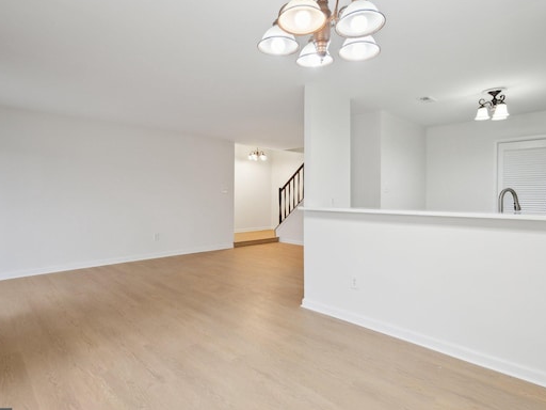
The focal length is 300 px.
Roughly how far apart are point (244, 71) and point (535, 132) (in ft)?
14.9

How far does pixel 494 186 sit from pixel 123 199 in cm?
639

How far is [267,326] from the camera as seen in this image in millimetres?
2875

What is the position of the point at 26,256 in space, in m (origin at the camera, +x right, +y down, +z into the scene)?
(-3.73, 0.78, 4.67)

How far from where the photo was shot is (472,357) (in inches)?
87.4

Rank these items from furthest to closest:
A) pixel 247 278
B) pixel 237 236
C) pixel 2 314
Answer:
pixel 237 236 → pixel 247 278 → pixel 2 314

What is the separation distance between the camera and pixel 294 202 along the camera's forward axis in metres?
9.14

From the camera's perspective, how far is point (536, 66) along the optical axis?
2.91 metres

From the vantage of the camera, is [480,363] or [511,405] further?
[480,363]

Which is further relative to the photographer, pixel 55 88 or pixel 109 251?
pixel 109 251

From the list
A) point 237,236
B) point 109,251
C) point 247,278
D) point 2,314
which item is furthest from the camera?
point 237,236

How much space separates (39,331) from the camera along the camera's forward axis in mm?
2803

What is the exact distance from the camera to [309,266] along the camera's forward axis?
132 inches

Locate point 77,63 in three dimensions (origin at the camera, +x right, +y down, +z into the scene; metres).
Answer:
(-1.86, -1.35, 2.93)

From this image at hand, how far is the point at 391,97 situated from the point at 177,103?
2.86 metres

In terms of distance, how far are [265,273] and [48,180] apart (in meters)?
3.71

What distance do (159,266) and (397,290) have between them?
4088mm

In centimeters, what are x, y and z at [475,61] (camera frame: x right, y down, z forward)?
(189, -134, 279)

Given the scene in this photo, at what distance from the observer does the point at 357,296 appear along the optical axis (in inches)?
116

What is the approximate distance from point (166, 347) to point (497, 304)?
8.32 ft

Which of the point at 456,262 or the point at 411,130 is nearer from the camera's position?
the point at 456,262

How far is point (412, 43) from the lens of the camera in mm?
2457

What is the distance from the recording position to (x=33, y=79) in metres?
3.38
